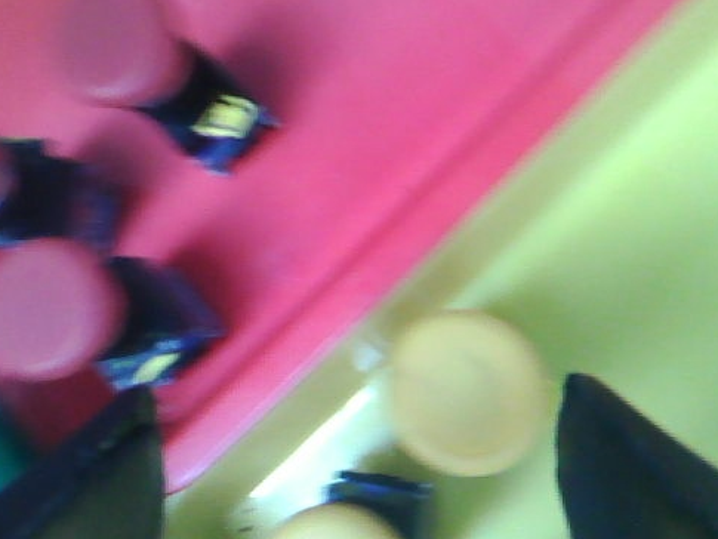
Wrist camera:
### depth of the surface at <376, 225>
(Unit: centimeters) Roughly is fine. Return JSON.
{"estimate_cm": 26}

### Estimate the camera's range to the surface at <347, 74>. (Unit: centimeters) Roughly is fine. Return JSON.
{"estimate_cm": 27}

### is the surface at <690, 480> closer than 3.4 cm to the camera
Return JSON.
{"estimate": false}

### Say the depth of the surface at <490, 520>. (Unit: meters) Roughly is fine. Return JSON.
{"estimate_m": 0.24}

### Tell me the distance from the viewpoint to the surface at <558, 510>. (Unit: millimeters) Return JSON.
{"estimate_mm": 236}

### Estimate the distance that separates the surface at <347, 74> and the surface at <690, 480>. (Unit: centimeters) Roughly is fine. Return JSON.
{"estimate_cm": 21}

